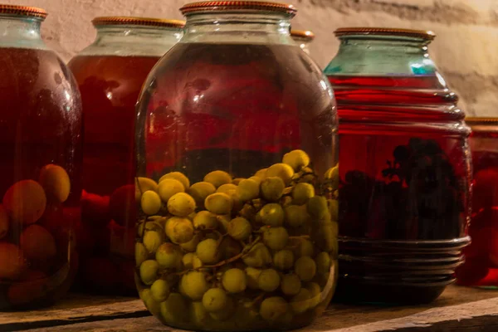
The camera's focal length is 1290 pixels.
Question: What does the grape cluster at (240,246) measure across?
[A] 9.6 centimeters
[B] 15.1 centimeters
[C] 23.9 centimeters
[D] 37.7 centimeters
Answer: B

Question: What's the actual width across the green grape at (274,309)?
Answer: 1.9 centimeters

Question: Which of these two is further from the camera: the jar neck at (382,56), the grape cluster at (240,246)?
[A] the grape cluster
[B] the jar neck
Answer: B

